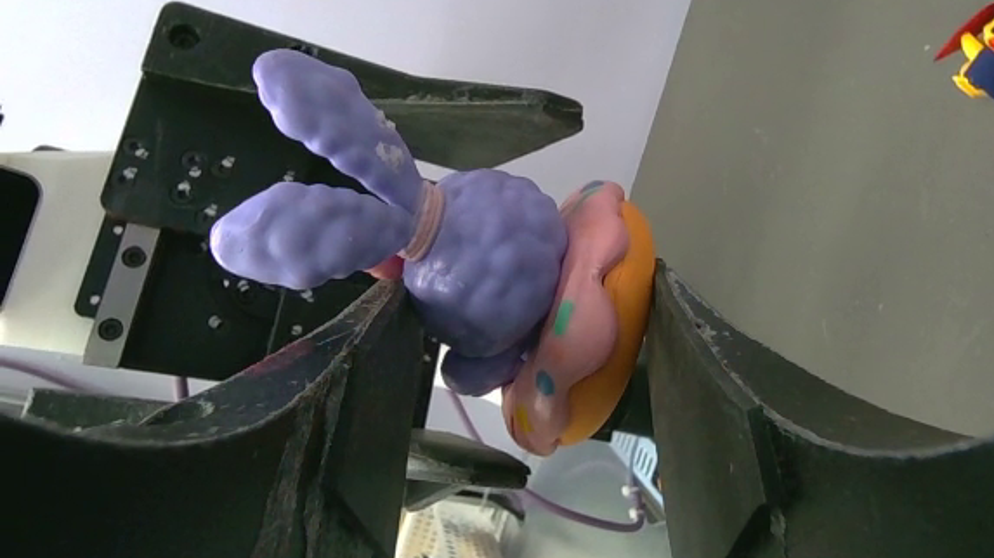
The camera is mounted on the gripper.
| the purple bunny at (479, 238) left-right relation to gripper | Left. |
